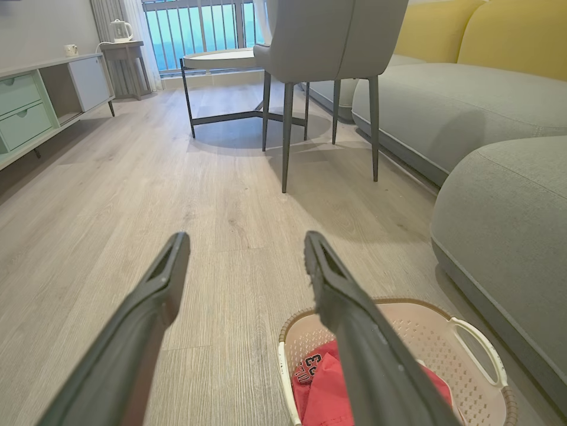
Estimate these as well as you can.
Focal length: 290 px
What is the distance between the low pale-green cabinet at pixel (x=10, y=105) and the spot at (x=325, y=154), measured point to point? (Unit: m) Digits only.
1.57
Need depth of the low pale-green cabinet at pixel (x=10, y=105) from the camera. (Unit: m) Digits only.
1.20
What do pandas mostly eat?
Mostly bamboo.
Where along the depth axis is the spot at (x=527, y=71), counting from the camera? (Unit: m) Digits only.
1.45
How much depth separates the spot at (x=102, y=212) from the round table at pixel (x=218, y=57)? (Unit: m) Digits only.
0.42
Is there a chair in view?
Yes, there is.
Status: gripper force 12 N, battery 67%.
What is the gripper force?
The gripper force is 12 N.
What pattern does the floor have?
The floor has a light wood-grain pattern in long planks.
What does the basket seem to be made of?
The basket seems to be made of plastic.
